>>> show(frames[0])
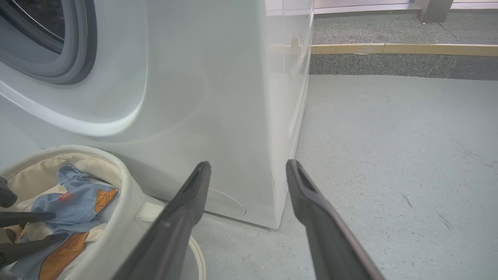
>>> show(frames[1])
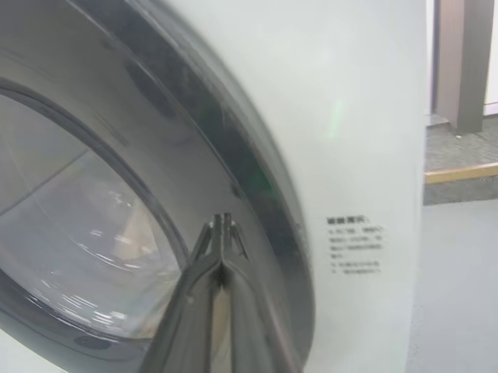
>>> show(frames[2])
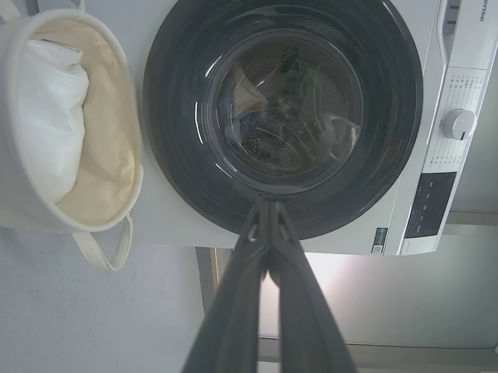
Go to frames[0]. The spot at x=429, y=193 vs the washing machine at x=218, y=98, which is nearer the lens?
washing machine at x=218, y=98
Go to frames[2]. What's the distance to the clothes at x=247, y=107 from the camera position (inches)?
23.0
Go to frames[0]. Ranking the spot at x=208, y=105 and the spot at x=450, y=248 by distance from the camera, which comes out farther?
spot at x=450, y=248
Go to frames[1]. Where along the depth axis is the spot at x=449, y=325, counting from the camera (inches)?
21.5
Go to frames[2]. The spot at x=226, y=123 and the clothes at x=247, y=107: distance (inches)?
2.5
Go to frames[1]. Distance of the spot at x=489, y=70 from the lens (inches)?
33.9
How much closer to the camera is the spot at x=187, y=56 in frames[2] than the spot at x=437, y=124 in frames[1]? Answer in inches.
22.7
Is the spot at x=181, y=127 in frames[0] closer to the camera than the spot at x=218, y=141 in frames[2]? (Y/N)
Y
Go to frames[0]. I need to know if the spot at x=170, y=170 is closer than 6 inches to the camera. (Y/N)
N
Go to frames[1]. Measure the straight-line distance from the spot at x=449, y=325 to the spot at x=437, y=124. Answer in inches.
29.5
